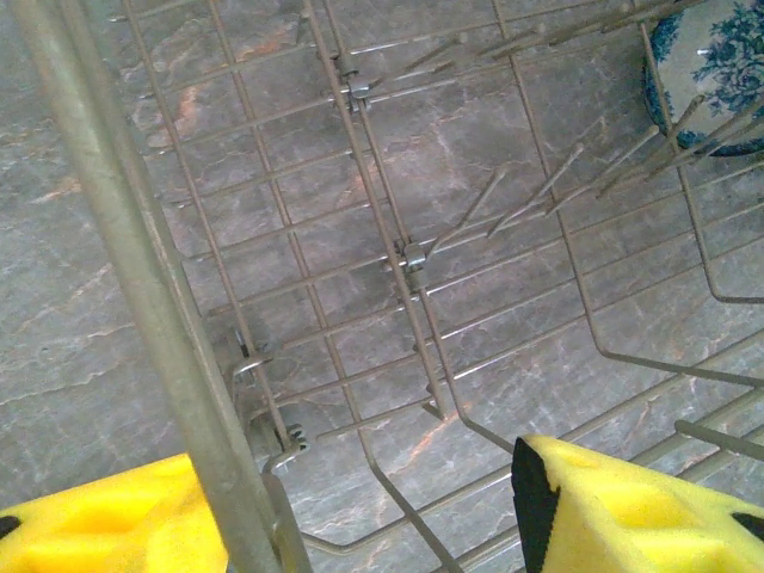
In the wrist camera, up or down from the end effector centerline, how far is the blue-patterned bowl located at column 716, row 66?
Up 7.0 centimeters

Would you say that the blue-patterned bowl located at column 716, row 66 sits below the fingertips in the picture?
No

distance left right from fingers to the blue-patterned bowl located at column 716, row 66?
Right 22.5 centimeters

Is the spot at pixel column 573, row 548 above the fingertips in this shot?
No

